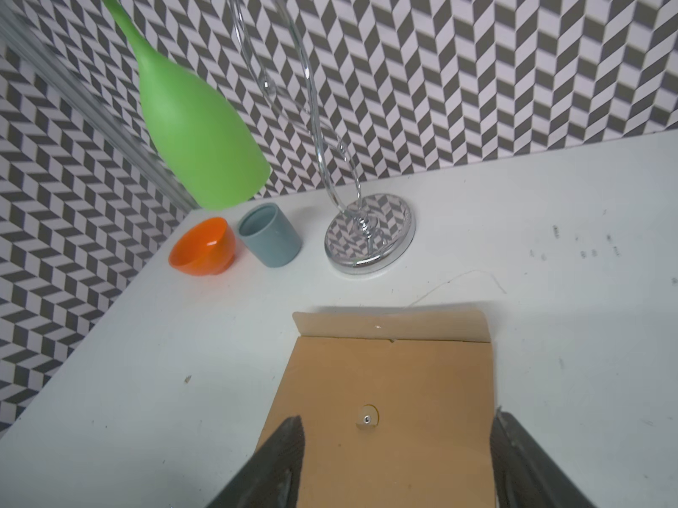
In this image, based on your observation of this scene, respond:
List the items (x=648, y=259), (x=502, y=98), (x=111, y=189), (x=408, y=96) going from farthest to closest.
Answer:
1. (x=111, y=189)
2. (x=408, y=96)
3. (x=502, y=98)
4. (x=648, y=259)

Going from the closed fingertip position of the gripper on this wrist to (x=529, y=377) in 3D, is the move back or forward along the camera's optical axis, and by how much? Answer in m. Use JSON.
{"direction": "forward", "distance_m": 0.146}

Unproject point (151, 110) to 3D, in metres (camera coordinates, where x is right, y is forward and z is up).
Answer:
(-0.150, 0.255, 0.108)

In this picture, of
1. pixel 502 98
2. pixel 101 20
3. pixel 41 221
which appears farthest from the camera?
pixel 41 221

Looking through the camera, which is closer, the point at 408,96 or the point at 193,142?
the point at 193,142

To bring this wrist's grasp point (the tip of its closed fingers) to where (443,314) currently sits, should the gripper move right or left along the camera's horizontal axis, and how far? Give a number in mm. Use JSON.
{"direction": "right", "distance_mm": 97}

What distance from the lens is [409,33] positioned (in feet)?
1.259

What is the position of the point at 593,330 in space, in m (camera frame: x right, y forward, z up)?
(0.241, 0.239, -0.067)

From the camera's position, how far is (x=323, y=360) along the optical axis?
0.336m

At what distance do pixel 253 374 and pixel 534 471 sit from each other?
0.352m

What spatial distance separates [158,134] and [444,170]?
0.399 m

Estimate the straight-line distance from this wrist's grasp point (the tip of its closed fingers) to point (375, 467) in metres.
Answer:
0.201

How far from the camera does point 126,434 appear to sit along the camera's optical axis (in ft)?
1.278

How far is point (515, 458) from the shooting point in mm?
69

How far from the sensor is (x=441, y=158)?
19.03 inches

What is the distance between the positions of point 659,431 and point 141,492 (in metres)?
0.490

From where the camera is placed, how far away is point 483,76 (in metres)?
0.383

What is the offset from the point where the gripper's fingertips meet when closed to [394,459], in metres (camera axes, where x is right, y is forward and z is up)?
(0.034, 0.153, -0.118)

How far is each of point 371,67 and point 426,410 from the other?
1.433ft

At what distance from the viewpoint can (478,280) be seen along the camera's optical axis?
322 millimetres

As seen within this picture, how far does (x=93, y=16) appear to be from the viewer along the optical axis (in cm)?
52.7

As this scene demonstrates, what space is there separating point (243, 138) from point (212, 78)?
32.3 centimetres

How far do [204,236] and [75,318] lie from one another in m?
0.289

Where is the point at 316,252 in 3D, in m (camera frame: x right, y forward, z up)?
(-0.031, 0.471, 0.001)

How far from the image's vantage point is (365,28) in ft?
1.317

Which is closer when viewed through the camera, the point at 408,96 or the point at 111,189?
the point at 408,96

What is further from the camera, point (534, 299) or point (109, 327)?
point (109, 327)
